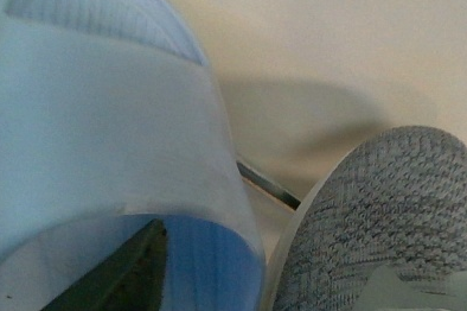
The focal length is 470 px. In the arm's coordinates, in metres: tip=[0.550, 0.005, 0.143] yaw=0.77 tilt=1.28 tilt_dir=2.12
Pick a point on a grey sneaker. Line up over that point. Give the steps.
Grey sneaker: at (404, 241)
Spot straight below the gripper: (204, 309)
Gap right in the picture ≈ 0.055 m
Gap up in the picture ≈ 0.025 m
Picture right, in the arm's axes = (cos(yaw), sin(yaw)) = (cos(0.77), sin(0.77)) = (0.718, 0.696)
Picture up, in the arm's axes = (-sin(yaw), cos(yaw)) = (-0.696, 0.718)
Move = gap right × picture right + gap up × picture up = 0.055 × (0.718, 0.696) + 0.025 × (-0.696, 0.718) = (0.022, 0.056) m
Goal = tip + move = (0.550, 0.005) + (0.022, 0.056) = (0.572, 0.061) m
Length of the move = √(0.022² + 0.056²) = 0.060 m
Lined up before the move (within 0.02 m)? 0.060 ≥ 0.02, so no
